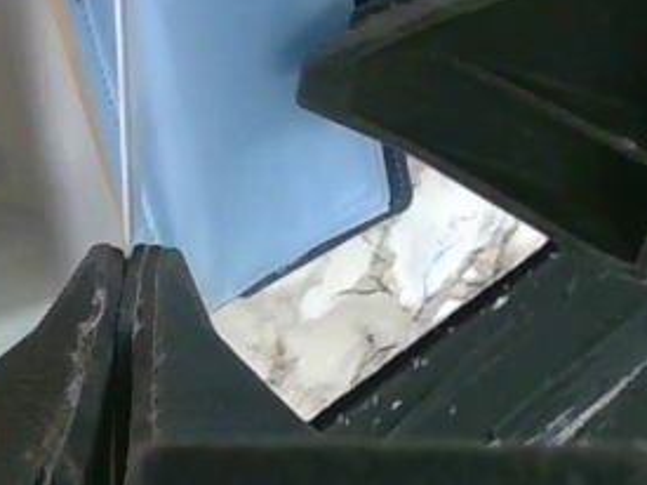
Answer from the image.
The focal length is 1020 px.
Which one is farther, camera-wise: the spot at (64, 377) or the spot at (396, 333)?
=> The spot at (396, 333)
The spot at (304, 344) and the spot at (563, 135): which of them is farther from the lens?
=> The spot at (304, 344)
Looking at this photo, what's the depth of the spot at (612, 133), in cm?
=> 19.4 centimeters
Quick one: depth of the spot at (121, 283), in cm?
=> 12.3 centimeters
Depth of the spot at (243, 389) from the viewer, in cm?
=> 9.2 centimeters
